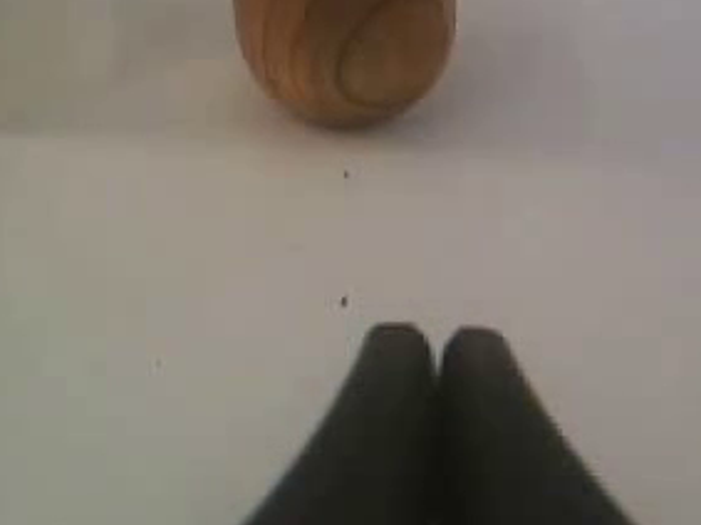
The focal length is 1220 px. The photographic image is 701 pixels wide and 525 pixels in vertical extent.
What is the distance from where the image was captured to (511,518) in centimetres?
8.5

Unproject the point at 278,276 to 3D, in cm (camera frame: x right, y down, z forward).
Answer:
(-2.3, 0.4, 40.3)

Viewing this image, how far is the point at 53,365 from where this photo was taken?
378 millimetres

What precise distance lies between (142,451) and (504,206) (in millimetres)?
149

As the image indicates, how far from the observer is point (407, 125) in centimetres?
46.0

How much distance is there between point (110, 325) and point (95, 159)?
3.42 inches

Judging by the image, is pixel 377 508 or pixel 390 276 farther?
pixel 390 276

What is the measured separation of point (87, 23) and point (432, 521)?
0.400 metres

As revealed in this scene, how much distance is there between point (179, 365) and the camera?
376mm

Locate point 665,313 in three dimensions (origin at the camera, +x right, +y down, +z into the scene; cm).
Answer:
(9.8, 1.6, 38.1)

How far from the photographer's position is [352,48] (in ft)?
1.382

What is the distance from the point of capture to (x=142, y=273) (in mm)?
405

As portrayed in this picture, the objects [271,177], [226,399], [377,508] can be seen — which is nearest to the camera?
[377,508]

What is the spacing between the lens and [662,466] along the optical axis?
33.9cm

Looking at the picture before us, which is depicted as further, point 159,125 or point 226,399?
point 159,125

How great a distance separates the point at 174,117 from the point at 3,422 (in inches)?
5.89

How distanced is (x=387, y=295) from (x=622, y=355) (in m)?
0.076

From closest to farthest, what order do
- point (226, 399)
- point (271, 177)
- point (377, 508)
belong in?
point (377, 508)
point (226, 399)
point (271, 177)

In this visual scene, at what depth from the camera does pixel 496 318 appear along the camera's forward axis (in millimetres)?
383

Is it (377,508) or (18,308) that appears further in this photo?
(18,308)

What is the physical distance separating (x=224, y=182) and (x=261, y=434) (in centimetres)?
11.6

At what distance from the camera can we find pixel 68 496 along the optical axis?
34.3cm

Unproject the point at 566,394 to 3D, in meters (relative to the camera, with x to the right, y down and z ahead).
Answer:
(0.063, 0.038, 0.359)
